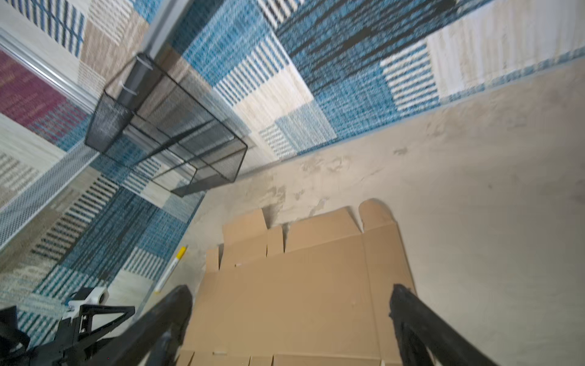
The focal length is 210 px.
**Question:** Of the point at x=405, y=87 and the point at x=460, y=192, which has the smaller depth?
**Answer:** point at x=460, y=192

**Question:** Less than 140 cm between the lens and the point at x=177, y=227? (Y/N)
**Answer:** Y

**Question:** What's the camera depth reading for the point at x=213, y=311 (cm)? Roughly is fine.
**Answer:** 43

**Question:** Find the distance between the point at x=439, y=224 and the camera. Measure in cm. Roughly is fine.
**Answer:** 26

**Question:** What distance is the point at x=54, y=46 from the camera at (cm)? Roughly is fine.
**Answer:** 53

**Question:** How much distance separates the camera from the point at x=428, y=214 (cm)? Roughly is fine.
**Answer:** 27

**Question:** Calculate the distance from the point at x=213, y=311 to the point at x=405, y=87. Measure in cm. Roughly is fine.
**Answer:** 56

